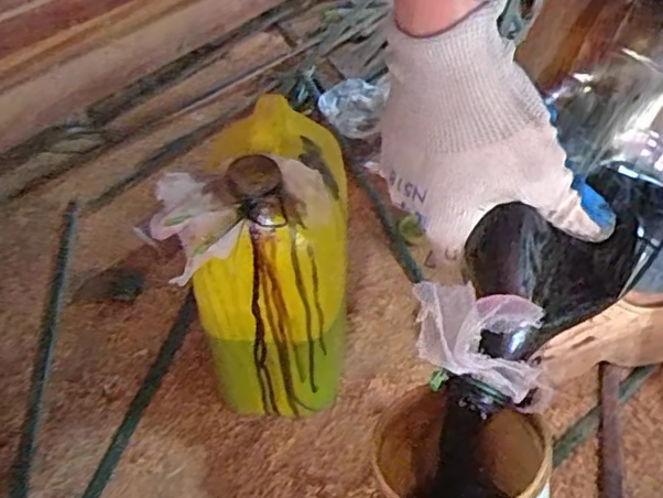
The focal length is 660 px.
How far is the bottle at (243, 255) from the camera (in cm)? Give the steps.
Edges: (265, 94), (265, 415)
Real size ≈ 29.5 cm
Size in pixels = 415 - 94 = 321 px
Depth = focal length * real size / size in pixels = 660 * 29.5 / 321 = 60.7 cm
